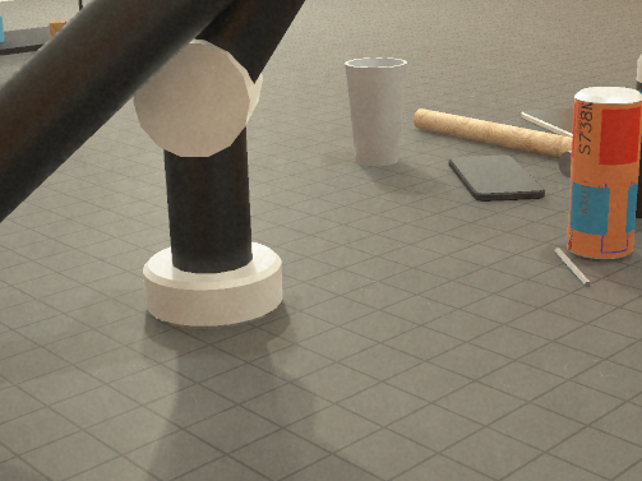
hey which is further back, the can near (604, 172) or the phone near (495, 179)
The phone
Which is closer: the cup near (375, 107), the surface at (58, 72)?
The surface at (58, 72)
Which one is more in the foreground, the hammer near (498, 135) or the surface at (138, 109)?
The surface at (138, 109)
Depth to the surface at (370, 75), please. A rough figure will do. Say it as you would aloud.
One hundred ten centimetres
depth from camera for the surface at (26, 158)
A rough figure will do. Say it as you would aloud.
Sixty-three centimetres
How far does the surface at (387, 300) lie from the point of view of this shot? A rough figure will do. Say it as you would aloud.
Seventy-eight centimetres
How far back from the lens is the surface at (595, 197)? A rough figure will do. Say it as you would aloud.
Eighty-two centimetres
